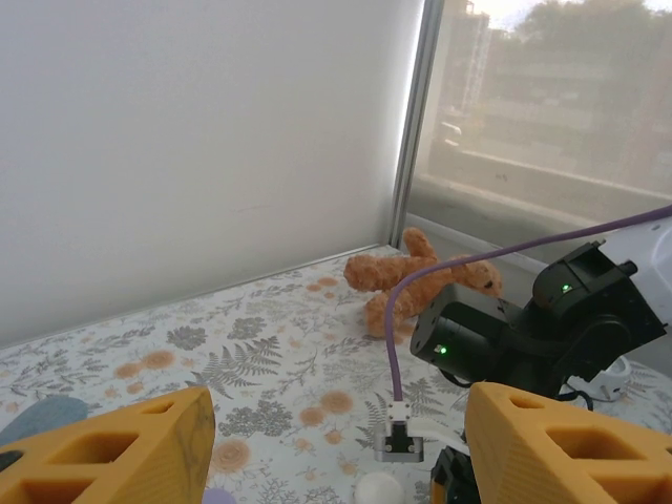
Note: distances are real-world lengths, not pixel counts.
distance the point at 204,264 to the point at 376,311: 35.3 centimeters.
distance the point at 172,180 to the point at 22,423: 40.8 centimeters.
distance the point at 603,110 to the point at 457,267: 39.0 centimeters.
